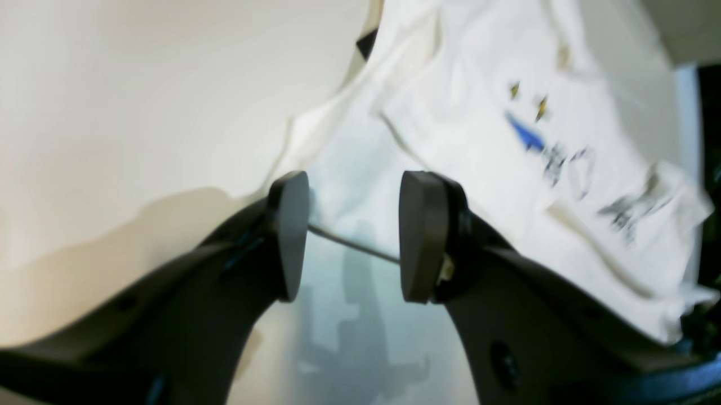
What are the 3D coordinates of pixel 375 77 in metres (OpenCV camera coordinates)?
(0.006, -0.084, 0.200)

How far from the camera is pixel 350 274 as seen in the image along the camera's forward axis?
18.5cm

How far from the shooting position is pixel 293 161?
17.1cm

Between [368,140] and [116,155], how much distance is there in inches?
5.05

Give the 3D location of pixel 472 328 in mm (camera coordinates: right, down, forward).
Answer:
(30, 34, 85)

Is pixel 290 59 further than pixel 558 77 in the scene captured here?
No

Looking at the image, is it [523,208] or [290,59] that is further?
[523,208]

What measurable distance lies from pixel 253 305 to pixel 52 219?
102mm

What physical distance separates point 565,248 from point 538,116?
132mm

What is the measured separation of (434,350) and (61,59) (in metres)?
0.254

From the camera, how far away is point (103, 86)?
0.131 metres

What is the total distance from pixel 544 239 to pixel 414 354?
6.64 inches

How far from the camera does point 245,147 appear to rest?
160 millimetres

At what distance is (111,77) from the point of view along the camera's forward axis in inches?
5.21

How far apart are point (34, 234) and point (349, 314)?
0.483 feet

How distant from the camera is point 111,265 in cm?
12.9

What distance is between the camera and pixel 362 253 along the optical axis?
0.189m

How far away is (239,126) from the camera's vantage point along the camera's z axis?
0.159 metres

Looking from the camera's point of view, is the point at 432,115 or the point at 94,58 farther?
the point at 432,115

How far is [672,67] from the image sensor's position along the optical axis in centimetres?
52.7

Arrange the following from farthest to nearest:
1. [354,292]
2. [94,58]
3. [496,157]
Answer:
[496,157], [354,292], [94,58]

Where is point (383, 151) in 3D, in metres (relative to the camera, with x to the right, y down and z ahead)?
(0.011, -0.035, 0.200)

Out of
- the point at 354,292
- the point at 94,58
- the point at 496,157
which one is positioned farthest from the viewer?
the point at 496,157
